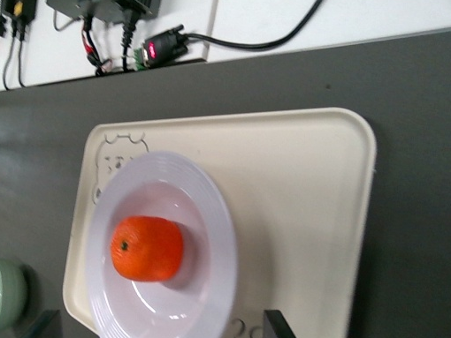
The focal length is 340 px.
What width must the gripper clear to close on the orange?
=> ~7.0 centimetres
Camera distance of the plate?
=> ~36.2 centimetres
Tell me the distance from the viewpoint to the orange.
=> ~31.5 centimetres
